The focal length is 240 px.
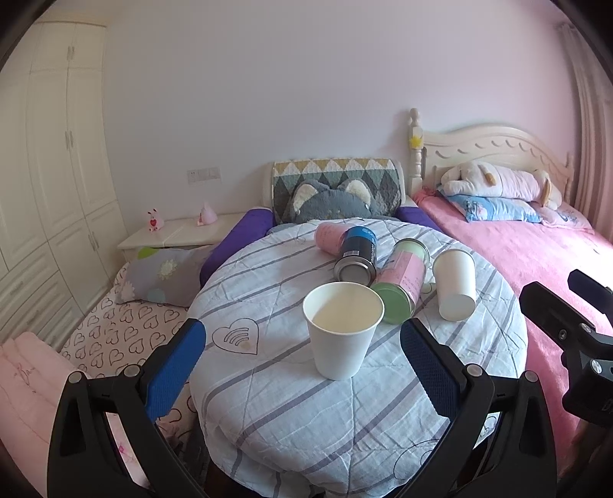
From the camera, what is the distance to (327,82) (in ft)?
3.448

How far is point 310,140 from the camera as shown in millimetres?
1228

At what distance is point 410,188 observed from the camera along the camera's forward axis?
4.059 feet

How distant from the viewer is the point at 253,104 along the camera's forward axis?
3.768 feet

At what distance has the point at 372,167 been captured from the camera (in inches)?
45.08

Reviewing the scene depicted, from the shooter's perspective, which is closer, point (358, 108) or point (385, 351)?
point (385, 351)

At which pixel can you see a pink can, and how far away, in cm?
[330,238], 43.0 cm

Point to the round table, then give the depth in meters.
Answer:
(268, 383), 0.222 meters

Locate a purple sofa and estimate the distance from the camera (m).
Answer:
(238,238), 0.894 m

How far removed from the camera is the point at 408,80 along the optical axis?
0.975m

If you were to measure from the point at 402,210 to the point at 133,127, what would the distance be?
1878mm

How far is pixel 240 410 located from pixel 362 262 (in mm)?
248

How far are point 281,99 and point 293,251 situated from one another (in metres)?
1.075

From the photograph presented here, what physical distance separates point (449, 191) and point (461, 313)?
104.6 cm

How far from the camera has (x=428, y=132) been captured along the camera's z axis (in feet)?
3.538

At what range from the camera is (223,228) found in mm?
1288

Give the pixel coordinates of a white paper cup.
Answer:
[342,330]

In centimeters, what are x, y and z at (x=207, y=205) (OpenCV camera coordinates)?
(-58.0, -28.9, 136.3)

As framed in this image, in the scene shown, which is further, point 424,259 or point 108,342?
point 108,342

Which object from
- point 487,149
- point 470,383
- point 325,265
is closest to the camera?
point 470,383

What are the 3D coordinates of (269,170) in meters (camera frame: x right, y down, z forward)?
(-0.171, -0.443, 1.219)
